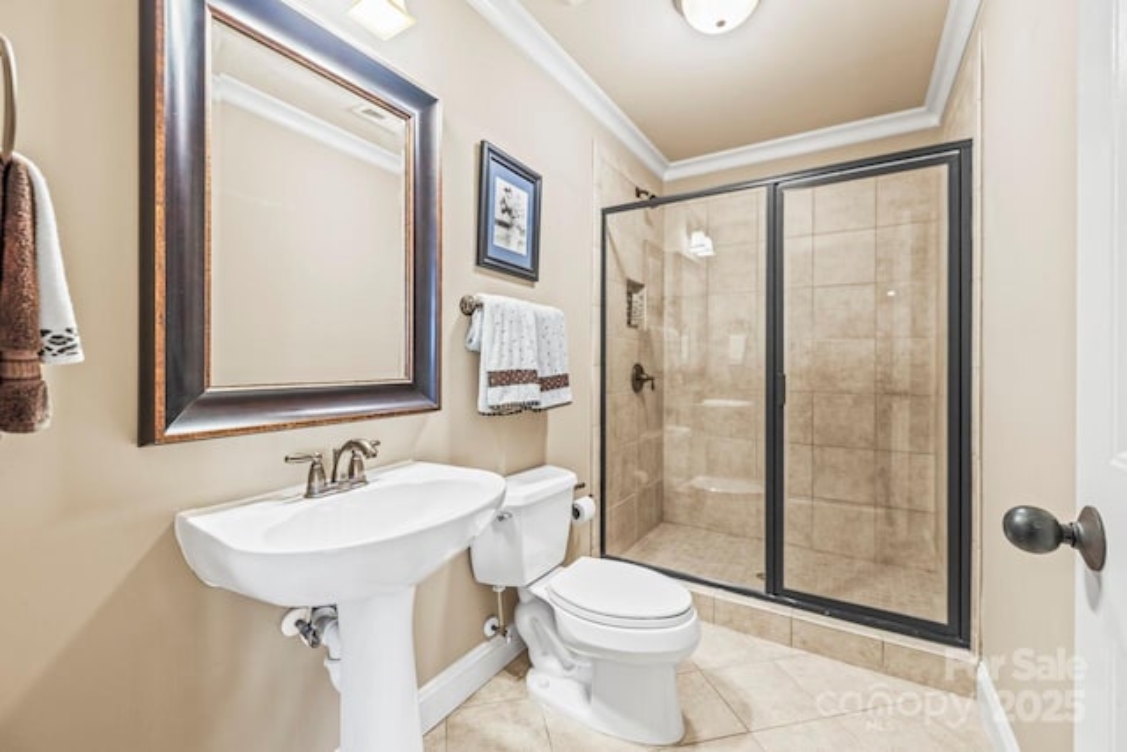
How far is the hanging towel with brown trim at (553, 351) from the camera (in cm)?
189.0
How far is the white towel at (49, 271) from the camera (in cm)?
69.5
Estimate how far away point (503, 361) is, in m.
1.66
